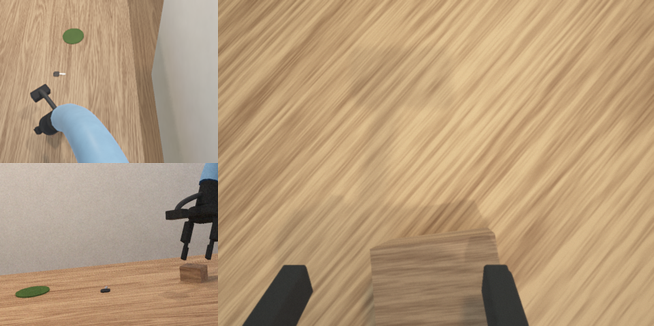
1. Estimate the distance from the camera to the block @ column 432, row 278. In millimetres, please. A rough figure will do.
~123 mm
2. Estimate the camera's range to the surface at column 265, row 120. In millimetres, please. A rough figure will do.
~192 mm
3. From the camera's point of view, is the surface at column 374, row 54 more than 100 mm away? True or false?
true
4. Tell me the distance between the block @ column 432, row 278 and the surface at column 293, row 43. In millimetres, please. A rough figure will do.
~197 mm
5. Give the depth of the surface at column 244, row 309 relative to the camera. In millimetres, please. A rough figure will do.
~171 mm
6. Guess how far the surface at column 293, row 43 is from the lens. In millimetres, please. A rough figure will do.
~201 mm
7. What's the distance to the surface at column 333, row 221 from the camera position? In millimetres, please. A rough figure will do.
~175 mm
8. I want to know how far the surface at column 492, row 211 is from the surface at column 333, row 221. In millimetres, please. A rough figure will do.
~105 mm
